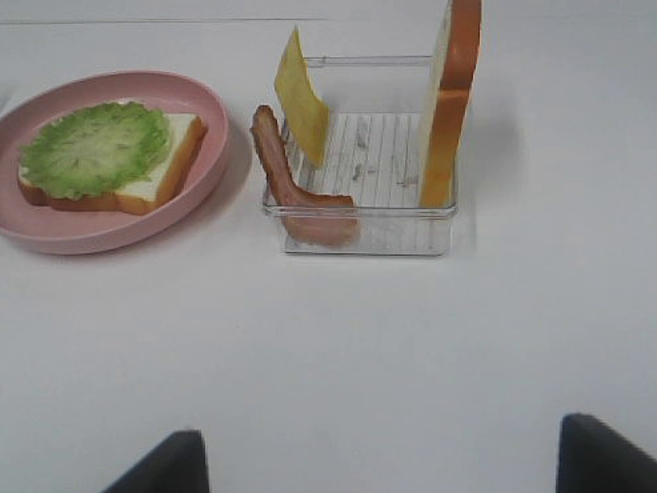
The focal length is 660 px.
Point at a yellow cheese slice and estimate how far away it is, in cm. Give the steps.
Pixel: (308, 113)
Edge pixels: (283, 53), (323, 156)
Size in the image = sqrt((323 - 283)^2 + (156 - 53)^2) = 110 px
Actual size: about 8.7 cm
Distance from the camera = focal length * actual size / size in the image = 660 * 8.7 / 110 = 52.2 cm
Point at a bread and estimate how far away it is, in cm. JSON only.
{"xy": [456, 52], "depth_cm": 41.0}
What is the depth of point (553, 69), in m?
0.613
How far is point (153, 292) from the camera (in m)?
0.466
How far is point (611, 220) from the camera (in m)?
0.487
